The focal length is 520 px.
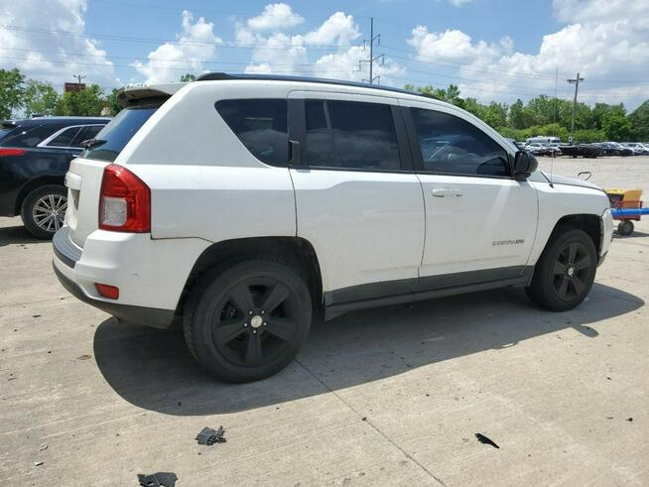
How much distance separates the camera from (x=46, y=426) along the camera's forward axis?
2.90 metres

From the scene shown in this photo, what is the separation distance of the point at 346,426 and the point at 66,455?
1479 millimetres

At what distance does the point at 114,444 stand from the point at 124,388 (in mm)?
645

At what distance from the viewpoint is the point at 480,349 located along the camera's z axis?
4.11m

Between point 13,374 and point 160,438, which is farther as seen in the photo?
point 13,374

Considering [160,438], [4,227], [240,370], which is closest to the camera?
[160,438]

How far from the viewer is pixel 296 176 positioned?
3373 mm

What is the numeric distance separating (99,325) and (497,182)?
3.54 m

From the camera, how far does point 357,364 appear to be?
3793mm

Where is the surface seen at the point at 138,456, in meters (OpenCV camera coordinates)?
(-0.95, 1.09, 2.66)

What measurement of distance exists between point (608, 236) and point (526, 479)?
343 centimetres

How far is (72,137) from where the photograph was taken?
7906 millimetres

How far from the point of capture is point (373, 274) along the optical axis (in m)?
3.79

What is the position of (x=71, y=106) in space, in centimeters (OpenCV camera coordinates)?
(-3796, -2058, 7812)

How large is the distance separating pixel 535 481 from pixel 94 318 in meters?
3.67

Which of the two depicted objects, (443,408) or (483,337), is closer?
(443,408)

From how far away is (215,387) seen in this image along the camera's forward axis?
3.39 metres

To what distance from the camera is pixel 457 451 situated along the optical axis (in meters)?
2.76

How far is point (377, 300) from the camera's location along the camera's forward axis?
387cm

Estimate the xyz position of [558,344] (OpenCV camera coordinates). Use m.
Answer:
(1.90, 0.82, 4.23)

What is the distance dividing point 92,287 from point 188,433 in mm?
1018

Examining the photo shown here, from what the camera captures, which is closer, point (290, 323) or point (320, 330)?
point (290, 323)

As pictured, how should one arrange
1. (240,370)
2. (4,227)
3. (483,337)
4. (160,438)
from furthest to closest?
(4,227) → (483,337) → (240,370) → (160,438)
